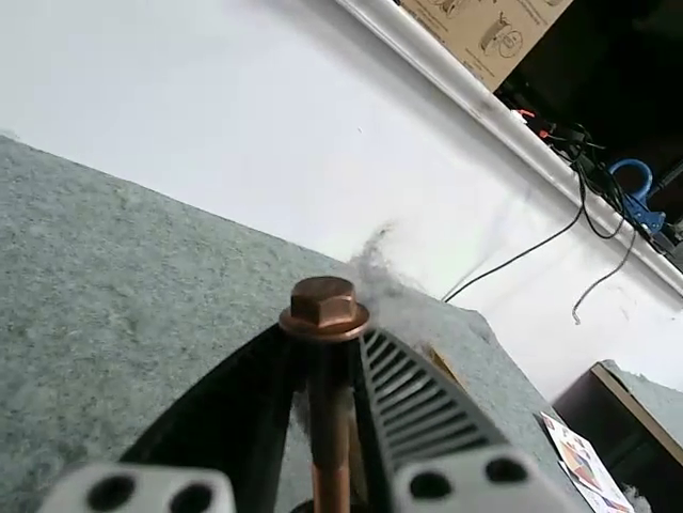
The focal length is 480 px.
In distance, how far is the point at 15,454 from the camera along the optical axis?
19.9cm

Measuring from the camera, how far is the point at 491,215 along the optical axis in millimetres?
673

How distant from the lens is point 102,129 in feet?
1.32

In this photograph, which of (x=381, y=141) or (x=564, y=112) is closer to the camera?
(x=381, y=141)

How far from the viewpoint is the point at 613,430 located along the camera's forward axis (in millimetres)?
1050

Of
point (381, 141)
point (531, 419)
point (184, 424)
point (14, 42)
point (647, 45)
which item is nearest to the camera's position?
point (184, 424)

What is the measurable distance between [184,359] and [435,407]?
245mm

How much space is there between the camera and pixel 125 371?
268 mm

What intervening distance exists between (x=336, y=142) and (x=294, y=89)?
77 mm

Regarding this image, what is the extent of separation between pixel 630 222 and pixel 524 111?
280 mm

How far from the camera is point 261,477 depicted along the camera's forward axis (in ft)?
0.27

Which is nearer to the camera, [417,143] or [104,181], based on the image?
[104,181]

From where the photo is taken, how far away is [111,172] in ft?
1.40

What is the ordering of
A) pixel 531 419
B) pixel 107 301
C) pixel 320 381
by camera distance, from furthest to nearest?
pixel 531 419 > pixel 107 301 > pixel 320 381

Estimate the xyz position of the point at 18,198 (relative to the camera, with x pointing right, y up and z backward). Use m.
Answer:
(-0.220, 0.040, -0.328)

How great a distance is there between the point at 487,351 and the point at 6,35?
2.111ft

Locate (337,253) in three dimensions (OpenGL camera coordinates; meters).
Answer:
(-0.005, 0.005, -0.604)

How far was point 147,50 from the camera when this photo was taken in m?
0.38

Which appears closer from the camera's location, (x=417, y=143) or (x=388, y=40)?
(x=388, y=40)

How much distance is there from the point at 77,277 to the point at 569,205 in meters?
0.67

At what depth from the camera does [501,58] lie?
0.51 metres

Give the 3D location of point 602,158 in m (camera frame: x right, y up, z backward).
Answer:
(0.413, 0.157, -0.766)

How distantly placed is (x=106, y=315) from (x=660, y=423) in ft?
3.44
